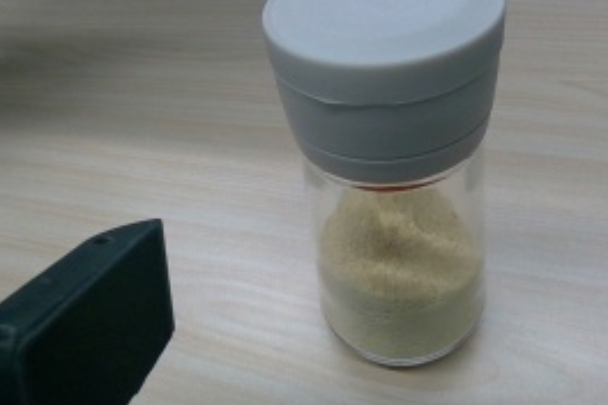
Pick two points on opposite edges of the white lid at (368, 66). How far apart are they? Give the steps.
True size ≈ 4.9 cm
Opposite edges: (275, 66), (496, 66)
Size in the image = 496 − 275 = 221 px
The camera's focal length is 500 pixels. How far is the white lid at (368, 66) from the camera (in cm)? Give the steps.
Depth = focal length × true size / size in the image = 500 × 4.9 / 221 = 11.1 cm
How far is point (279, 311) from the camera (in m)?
0.216
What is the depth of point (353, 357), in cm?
19.8
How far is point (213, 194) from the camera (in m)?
0.270
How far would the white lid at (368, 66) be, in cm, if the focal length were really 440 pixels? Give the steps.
Depth = focal length × true size / size in the image = 440 × 4.9 / 221 = 9.8 cm
